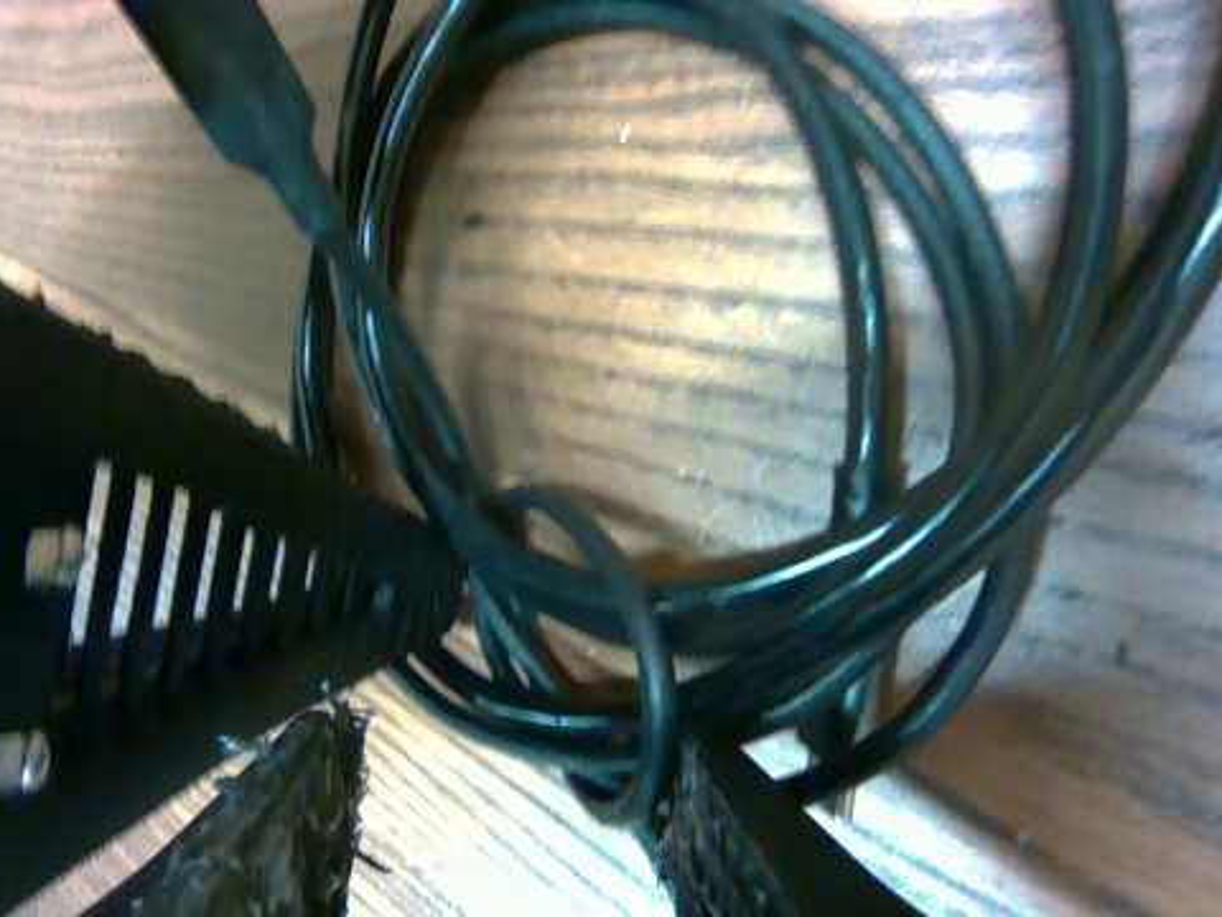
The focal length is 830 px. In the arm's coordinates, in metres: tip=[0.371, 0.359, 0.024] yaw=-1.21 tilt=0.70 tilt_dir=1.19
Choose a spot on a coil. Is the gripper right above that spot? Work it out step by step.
Coil: pixel (810, 383)
Going straight down, the gripper lands at: (619, 704)
Offset right in the picture ≈ 0.025 m
Offset up in the picture ≈ 0.045 m
Picture right, in the arm's axes = (cos(yaw), sin(yaw)) = (cos(-1.21), sin(-1.21)) = (0.353, -0.936)
Picture up, in the arm's axes = (-sin(yaw), cos(yaw)) = (0.936, 0.353)
Move = offset right × picture right + offset up × picture up = 0.025 × (0.353, -0.936) + 0.045 × (0.936, 0.353) = (0.051, -0.008) m
Target = tip + move = (0.371, 0.359) + (0.051, -0.008) = (0.422, 0.351) m
Length of the move = √(0.051² + (-0.008)²) = 0.052 m
Lined up (within 0.02 m)? 0.052 ≥ 0.02, so no
